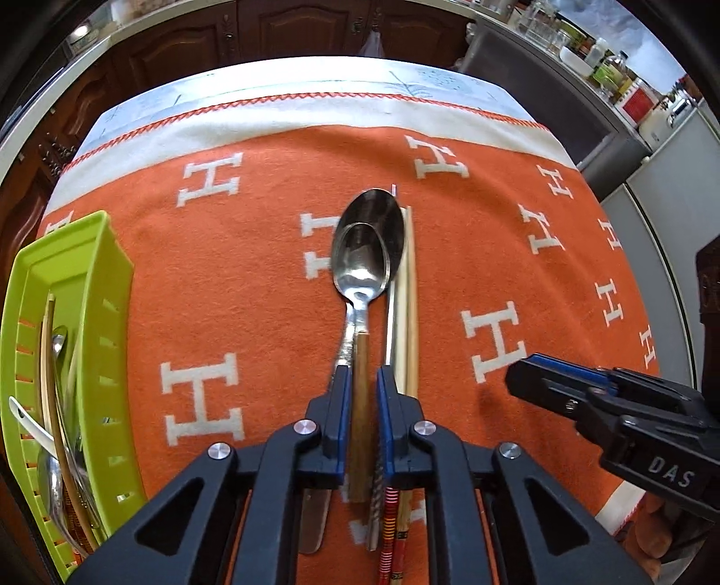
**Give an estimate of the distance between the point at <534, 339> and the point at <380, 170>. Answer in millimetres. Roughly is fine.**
About 162 millimetres

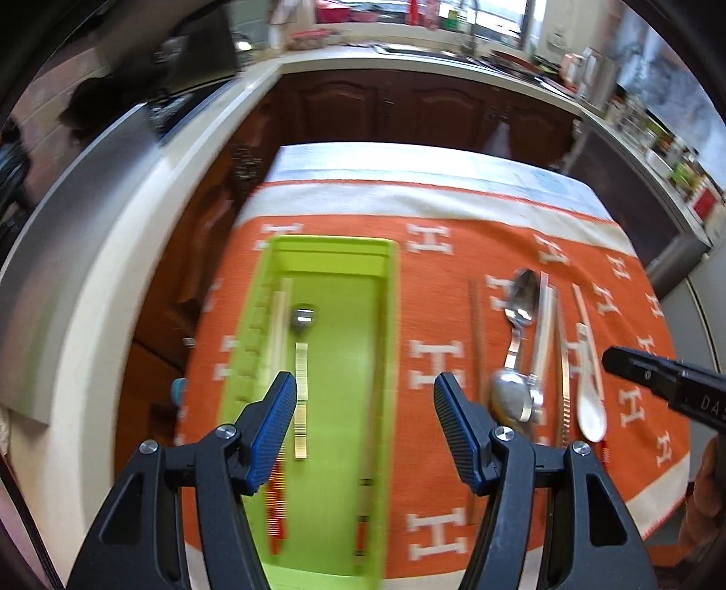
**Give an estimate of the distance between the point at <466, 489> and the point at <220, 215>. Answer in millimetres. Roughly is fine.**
About 508 millimetres

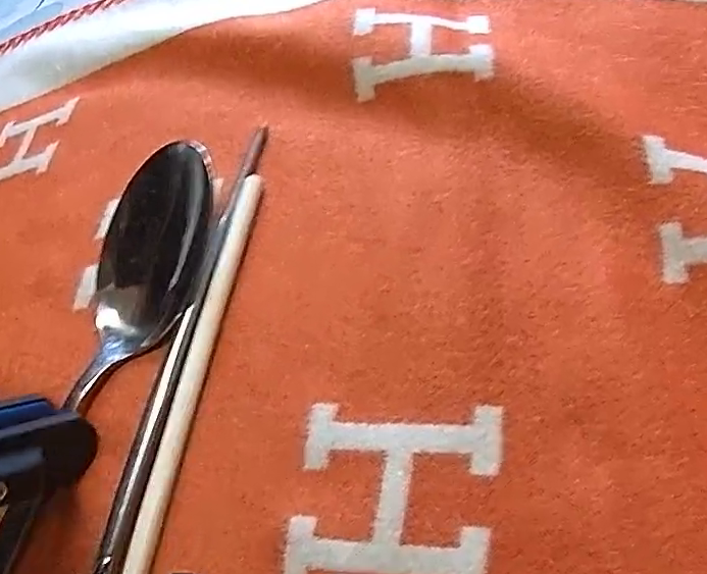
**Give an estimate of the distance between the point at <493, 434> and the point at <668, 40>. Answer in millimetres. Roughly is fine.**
About 141 millimetres

